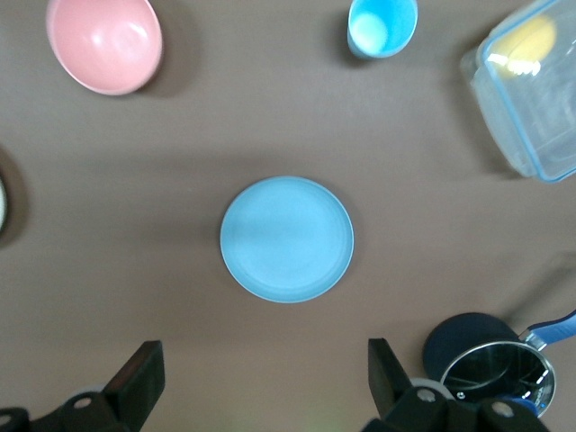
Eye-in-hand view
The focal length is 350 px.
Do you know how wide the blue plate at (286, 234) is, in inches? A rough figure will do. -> 8 in or so.
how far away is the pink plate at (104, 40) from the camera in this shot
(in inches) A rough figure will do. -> I'd estimate 18 in.
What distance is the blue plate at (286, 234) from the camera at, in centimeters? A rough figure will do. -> The camera is 54 cm from the blue plate at (286, 234).
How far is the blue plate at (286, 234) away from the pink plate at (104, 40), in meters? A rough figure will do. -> Around 0.37 m.
